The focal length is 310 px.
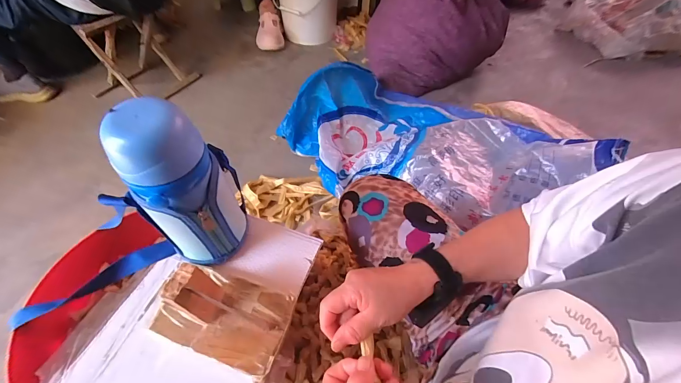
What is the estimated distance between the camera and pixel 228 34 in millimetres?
1415

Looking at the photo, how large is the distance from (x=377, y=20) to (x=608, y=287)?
1167 mm

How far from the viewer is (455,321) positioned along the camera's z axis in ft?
1.379

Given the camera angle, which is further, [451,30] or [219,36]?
[219,36]

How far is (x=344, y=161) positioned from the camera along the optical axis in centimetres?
89.3

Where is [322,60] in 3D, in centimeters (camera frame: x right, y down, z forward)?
(-8.0, -57.2, 135.2)

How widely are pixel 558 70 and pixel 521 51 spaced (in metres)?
0.187

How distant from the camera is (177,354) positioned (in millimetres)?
336

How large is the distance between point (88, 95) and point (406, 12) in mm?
1216

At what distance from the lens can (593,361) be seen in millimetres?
217

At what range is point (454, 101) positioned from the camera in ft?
4.044

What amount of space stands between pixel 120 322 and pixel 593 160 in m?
0.798

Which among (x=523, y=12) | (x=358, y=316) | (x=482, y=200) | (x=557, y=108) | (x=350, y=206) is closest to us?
(x=358, y=316)

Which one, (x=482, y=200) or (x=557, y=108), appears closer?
(x=482, y=200)

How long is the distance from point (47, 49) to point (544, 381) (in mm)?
1653

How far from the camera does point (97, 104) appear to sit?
1139 mm

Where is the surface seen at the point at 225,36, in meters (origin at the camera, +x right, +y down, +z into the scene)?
(-0.528, -0.711, 1.414)

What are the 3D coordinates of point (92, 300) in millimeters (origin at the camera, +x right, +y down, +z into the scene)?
(-341, 150, 425)

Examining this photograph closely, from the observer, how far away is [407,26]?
1120 millimetres

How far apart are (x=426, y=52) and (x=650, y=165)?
3.324 ft

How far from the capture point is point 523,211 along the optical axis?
366 millimetres

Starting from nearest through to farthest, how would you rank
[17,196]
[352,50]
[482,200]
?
[482,200] < [17,196] < [352,50]

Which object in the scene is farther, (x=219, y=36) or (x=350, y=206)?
(x=219, y=36)
